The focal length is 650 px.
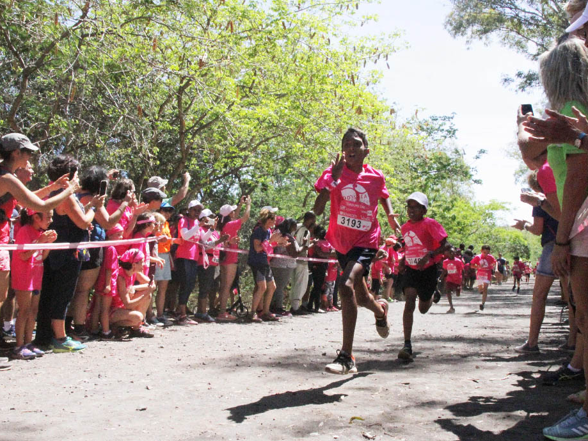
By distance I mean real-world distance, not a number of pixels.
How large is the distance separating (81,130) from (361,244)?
35.5ft

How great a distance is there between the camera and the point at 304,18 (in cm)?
2070

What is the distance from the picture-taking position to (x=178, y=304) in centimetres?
1112

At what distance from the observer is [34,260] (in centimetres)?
691

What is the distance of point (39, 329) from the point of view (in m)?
7.33

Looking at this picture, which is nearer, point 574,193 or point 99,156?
point 574,193

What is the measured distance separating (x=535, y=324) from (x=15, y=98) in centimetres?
1143

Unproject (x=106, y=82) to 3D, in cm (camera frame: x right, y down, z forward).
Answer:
(-405, -299, 1418)

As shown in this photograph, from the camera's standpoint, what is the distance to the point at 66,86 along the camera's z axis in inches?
576

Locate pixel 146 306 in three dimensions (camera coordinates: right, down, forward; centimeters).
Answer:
(-211, 124, 934)

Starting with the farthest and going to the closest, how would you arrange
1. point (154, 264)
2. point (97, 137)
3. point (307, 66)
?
point (307, 66) → point (97, 137) → point (154, 264)

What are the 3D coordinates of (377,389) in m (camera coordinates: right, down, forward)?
(0.65, 1.32, 4.99)

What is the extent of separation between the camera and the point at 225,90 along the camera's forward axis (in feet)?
51.3

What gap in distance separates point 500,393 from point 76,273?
479 cm

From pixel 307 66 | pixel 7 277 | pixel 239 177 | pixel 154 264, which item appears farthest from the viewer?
pixel 239 177

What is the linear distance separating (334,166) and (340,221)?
1.67 ft

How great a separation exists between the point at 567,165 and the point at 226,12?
16.3 metres

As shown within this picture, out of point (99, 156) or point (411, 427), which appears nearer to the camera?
point (411, 427)

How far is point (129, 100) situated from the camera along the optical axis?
14129mm

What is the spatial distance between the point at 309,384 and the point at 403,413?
1.23 metres

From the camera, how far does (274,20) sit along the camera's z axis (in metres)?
19.7

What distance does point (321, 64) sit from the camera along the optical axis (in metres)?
20.6

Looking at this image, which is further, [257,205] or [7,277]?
[257,205]
